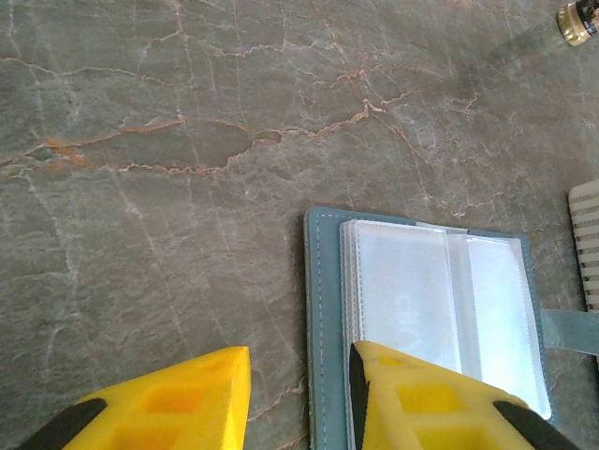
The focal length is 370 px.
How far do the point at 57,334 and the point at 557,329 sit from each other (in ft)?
0.783

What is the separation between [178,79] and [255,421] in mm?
108

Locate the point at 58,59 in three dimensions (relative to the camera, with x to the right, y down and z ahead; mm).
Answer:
(-64, -45, 98)

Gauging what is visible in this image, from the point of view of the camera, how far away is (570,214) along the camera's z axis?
0.274 metres

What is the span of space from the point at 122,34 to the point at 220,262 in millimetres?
75

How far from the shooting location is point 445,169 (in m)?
0.193

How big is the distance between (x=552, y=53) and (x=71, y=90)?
39.1 centimetres

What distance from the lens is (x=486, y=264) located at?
0.173 metres

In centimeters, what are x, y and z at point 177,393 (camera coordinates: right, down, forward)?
(-2.3, 3.3, 7.2)

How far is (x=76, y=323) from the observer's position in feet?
0.292

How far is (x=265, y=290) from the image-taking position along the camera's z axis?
0.120m

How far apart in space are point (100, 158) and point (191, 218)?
2.9 centimetres

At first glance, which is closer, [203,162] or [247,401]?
[247,401]

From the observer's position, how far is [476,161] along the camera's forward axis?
214 millimetres

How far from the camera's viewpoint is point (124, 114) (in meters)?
0.105

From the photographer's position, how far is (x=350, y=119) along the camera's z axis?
159mm

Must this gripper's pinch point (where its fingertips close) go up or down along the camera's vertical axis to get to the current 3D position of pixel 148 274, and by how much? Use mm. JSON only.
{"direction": "up", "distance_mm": 21}

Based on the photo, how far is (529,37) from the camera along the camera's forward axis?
0.305 m

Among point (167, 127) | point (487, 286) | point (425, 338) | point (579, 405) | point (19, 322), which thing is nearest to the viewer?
point (19, 322)

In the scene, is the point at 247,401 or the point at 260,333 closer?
the point at 247,401

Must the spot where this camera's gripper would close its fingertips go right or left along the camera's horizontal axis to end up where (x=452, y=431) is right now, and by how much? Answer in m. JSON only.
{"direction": "right", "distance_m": 0.023}

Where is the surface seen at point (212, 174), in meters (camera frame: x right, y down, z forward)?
(-0.026, -0.016, 0.117)

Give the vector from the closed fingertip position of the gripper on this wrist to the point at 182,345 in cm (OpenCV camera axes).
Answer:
(-3.3, -0.2, 0.8)

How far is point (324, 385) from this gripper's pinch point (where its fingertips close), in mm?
30

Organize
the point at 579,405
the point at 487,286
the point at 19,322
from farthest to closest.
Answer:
the point at 579,405, the point at 487,286, the point at 19,322

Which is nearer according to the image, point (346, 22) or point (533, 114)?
point (346, 22)

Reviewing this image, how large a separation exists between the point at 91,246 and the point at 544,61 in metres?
0.374
